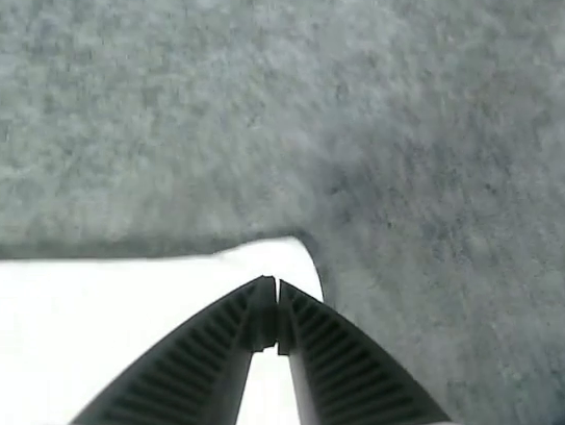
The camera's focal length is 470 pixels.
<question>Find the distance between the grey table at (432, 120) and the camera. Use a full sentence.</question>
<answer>The distance from the camera to the grey table at (432, 120) is 18.3cm.</answer>
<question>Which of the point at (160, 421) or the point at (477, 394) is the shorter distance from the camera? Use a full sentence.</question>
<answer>Between the point at (160, 421) and the point at (477, 394), the lens is nearest to the point at (160, 421).</answer>
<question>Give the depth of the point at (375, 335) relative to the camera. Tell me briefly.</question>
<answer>The camera is separated from the point at (375, 335) by 18.5cm.</answer>
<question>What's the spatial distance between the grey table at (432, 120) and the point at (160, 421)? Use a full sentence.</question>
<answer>Going straight from the grey table at (432, 120) to the point at (160, 421) covers 14.8cm.</answer>
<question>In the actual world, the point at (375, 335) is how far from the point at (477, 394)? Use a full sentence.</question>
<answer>The distance from the point at (375, 335) to the point at (477, 394) is 5.0cm.</answer>
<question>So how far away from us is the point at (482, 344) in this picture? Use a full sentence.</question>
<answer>The z-distance from the camera to the point at (482, 344) is 18.7cm.</answer>
